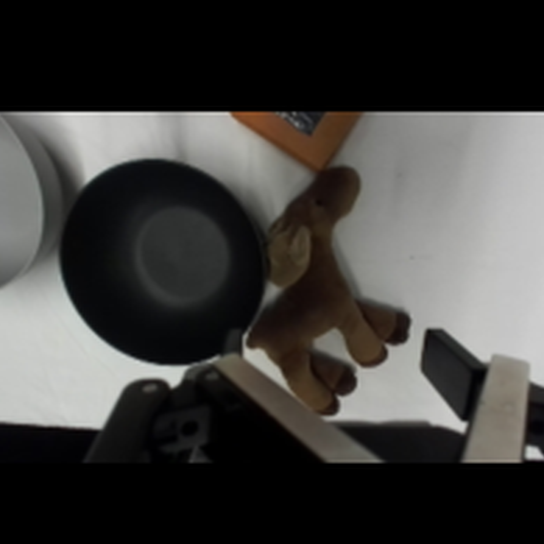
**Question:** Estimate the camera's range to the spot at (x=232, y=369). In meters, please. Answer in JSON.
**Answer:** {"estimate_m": 0.102}

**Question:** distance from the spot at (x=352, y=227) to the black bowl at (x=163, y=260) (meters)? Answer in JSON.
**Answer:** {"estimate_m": 0.186}

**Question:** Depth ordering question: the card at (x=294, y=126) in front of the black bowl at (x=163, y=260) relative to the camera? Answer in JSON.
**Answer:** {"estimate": true}

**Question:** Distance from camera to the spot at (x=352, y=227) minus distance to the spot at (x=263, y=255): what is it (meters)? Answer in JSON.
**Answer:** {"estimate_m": 0.055}

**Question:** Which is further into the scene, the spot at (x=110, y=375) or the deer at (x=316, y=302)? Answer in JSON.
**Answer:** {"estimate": "spot at (x=110, y=375)"}

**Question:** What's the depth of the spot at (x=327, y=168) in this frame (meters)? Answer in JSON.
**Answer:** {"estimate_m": 0.279}

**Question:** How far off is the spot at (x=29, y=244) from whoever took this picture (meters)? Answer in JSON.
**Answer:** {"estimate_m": 0.326}

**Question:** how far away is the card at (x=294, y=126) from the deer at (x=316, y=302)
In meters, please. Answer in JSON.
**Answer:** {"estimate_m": 0.138}

